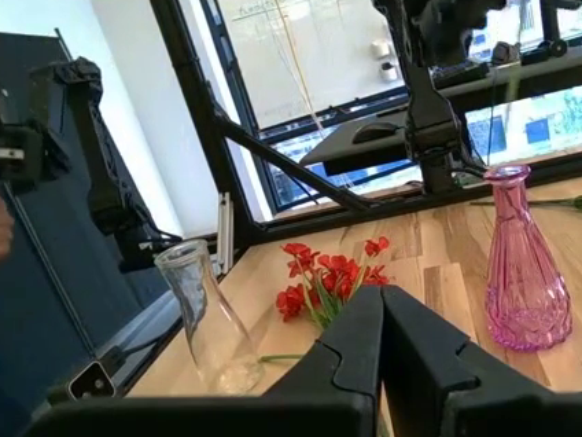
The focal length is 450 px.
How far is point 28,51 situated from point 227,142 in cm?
226.7

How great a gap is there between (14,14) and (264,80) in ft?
4.592

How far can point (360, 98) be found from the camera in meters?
3.068

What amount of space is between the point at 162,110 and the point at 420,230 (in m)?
3.156

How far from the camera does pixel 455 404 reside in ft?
0.178

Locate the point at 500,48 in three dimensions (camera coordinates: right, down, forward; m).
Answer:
(0.620, -0.503, 1.266)

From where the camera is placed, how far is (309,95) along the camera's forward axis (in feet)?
10.092

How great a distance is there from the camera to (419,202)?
73.3cm

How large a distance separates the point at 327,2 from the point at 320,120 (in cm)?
75.1

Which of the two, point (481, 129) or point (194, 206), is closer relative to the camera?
point (481, 129)

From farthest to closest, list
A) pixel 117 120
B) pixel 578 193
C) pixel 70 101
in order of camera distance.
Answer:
1. pixel 117 120
2. pixel 70 101
3. pixel 578 193

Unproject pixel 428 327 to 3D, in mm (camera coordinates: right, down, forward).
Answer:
(25, 20, 78)

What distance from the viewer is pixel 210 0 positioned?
295.7 centimetres

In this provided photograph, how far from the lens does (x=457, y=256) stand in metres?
0.535

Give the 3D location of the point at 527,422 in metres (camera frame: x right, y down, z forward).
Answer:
(0.021, 0.018, 0.036)

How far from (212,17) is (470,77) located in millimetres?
2369

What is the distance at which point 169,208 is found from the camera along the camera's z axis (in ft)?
12.027

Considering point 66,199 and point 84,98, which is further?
point 66,199

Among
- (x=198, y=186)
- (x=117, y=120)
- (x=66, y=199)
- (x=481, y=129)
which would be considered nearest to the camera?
(x=481, y=129)

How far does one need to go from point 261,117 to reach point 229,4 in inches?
28.53

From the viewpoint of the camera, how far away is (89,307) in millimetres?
2504

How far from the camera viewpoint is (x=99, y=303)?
258.4 centimetres

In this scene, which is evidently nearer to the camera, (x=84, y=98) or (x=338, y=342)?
(x=338, y=342)
